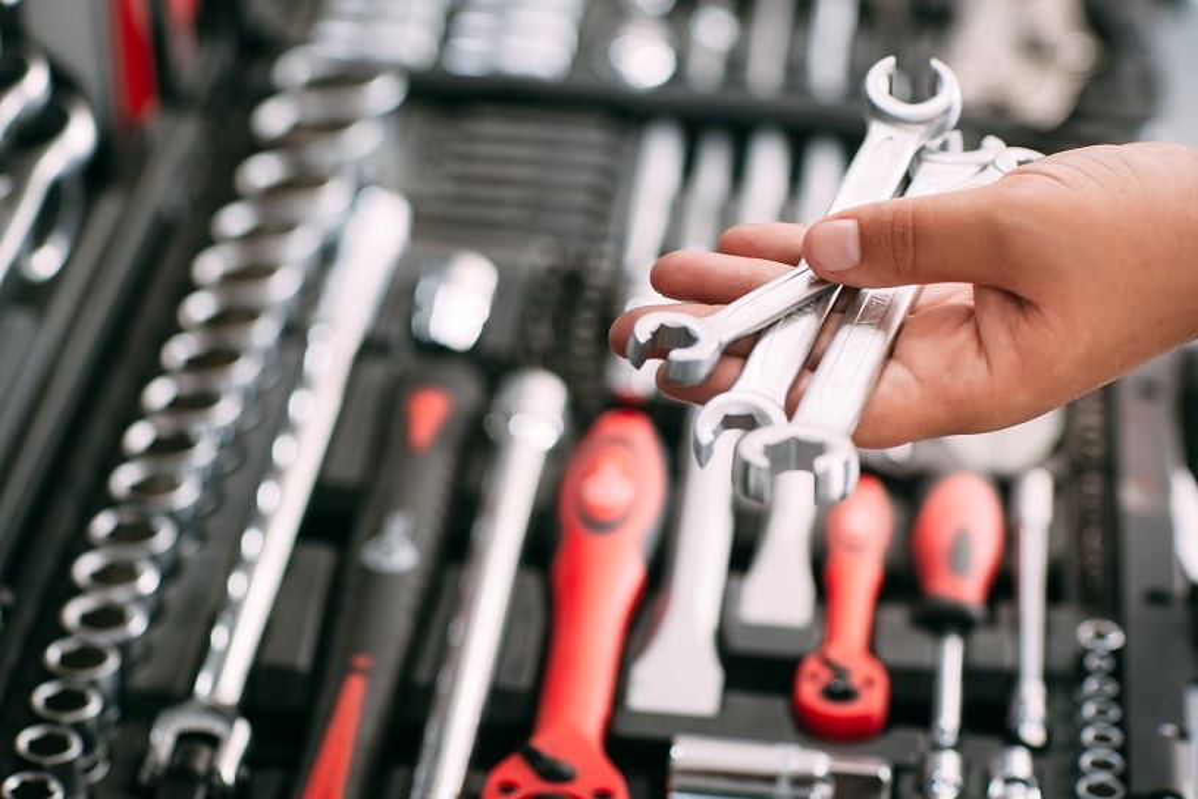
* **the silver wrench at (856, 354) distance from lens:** 885 millimetres.
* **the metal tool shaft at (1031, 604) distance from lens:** 1057 millimetres.
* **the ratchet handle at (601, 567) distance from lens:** 1064 millimetres.
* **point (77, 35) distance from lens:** 1171 millimetres.
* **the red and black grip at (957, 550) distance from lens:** 1071 millimetres.
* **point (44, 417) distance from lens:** 1102 millimetres.
